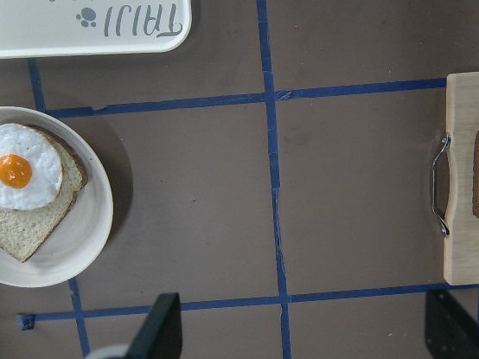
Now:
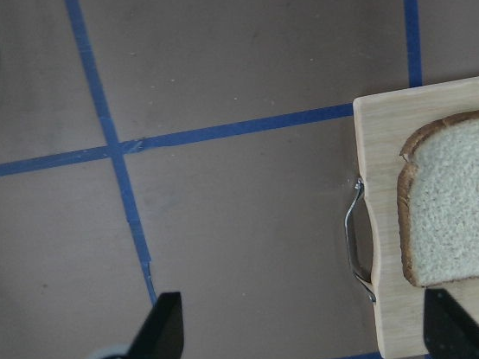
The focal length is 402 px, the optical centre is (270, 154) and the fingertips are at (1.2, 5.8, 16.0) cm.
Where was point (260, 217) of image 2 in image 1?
[368, 159]
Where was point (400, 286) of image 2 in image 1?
[469, 222]
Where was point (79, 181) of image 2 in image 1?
[238, 118]
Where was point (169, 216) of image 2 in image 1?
[300, 152]
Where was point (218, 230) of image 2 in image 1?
[335, 167]
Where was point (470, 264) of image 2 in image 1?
out of view
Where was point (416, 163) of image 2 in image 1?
out of view
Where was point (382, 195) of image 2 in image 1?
[463, 146]
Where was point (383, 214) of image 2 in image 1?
[462, 162]
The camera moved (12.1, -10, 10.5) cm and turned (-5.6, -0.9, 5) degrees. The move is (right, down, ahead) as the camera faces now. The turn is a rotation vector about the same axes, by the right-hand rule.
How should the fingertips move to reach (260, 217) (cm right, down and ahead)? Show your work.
Same point in image 1: (368, 159)
Lens distortion: small
Corrected for the turn = (368, 159) rotated by (5.6, 0.9, -5) degrees = (374, 111)
Shift in x = 374 - 260 = 114 px
Pixels from centre = 374 - 270 = 104 px
Depth = (focal length * move right - pixels from centre * move ahead) / shift = (402 * 12.1 - 104 * 10.5) / 114 = (4864.2 - 1092) / 114 = 3772.2 / 114 = 33.1 cm
Right of the camera = (x - centre x) * depth / focal length = (260 - 270) * 33.1 / 402 = -0.8 cm
Down from the camera = (y - centre y) * depth / focal length = (217 - 154) * 33.1 / 402 = 5.2 cm
Offset = (right, down, depth) - fingertips = (-0.8, 5.2, 33.1) - (1.2, 5.8, 16.0) = (-2.0, -0.6, 17.1) cm
If I closed now, would that point be between the fingertips? no
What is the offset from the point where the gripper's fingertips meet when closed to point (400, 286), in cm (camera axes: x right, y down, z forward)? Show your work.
Same point in image 1: (469, 222)
Lens distortion: small
Corrected for the turn = (469, 222) rotated by (5.6, 0.9, -5) degrees = (478, 165)
Shift in y = 165 - 286 = -121 px
Pixels from centre = 165 - 154 = 11 px
Depth = (focal length * move down - pixels from centre * move ahead) / shift = (402 * (-10) - 11 * 10.5) / (-121) = (-4020 - 115.5) / (-121) = -4135.5 / (-121) = 34.2 cm
Right of the camera = (x - centre x) * depth / focal length = (400 - 270) * 34.2 / 402 = 11.1 cm
Down from the camera = (y - centre y) * depth / focal length = (286 - 154) * 34.2 / 402 = 11.2 cm
Offset = (right, down, depth) - fingertips = (11.1, 11.2, 34.2) - (1.2, 5.8, 16.0) = (9.9, 5.4, 18.2) cm
If I closed now, would that point be between the fingertips? no
